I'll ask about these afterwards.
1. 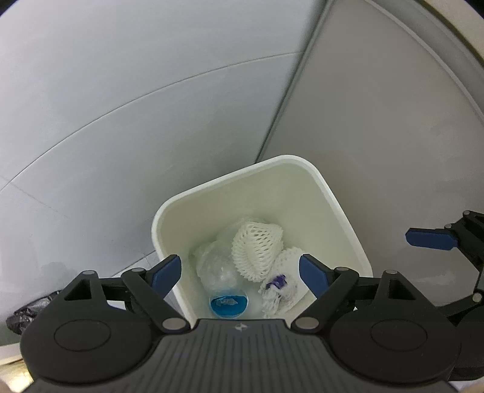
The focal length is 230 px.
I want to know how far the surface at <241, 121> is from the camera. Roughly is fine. 30 centimeters
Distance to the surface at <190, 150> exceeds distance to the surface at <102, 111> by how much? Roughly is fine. 14 centimeters
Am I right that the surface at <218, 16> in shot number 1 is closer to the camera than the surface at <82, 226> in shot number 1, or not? yes
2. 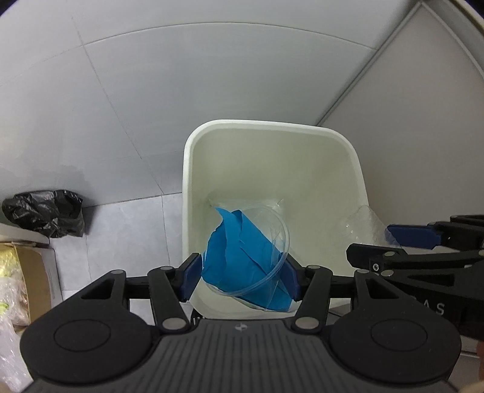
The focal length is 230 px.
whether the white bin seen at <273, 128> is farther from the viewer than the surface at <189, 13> yes
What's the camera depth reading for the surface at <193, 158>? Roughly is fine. 23 centimeters
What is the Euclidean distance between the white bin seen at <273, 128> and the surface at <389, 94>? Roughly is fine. 16 centimeters
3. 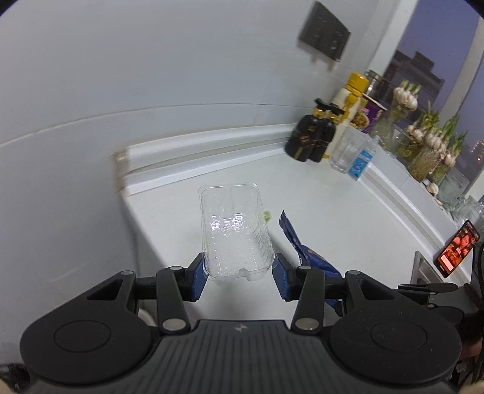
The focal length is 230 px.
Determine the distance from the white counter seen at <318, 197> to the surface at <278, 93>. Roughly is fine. 22 centimeters
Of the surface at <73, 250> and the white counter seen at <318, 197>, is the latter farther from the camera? yes
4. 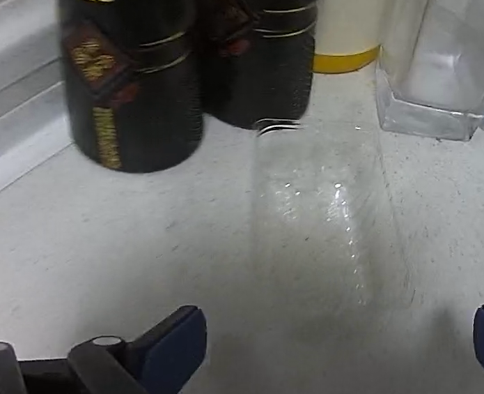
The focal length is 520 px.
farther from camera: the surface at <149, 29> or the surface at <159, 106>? the surface at <159, 106>
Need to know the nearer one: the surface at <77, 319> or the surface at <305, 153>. the surface at <77, 319>
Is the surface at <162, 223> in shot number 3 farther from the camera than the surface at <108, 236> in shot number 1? no
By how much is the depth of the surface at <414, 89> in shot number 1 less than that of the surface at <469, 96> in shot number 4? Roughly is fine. 8 centimeters
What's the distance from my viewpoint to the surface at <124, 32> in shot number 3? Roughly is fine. 15 centimeters
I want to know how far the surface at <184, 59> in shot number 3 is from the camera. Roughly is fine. 22 centimeters
